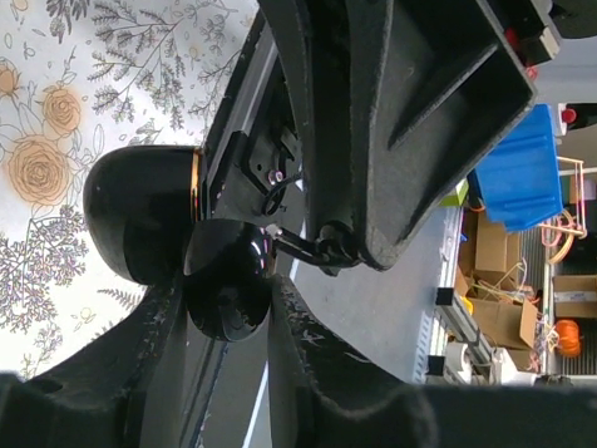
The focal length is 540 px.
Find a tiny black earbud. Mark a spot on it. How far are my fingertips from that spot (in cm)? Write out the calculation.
Where the fingertips would meet: at (225, 287), depth ~ 14.9 cm
Tiny black earbud: at (228, 266), depth ~ 12.2 cm
Ahead = object depth - fingertip depth = 12.2 - 14.9 = -2.7 cm
Right of the fingertips ~ 0.1 cm
Down from the fingertips ~ -0.8 cm
Total distance = sqrt(ahead**2 + right**2 + down**2) = sqrt((-2.7)**2 + 0.1**2 + (-0.8)**2) = 2.8 cm
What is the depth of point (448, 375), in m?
0.804
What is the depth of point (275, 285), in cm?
13.1
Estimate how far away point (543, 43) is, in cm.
16.8
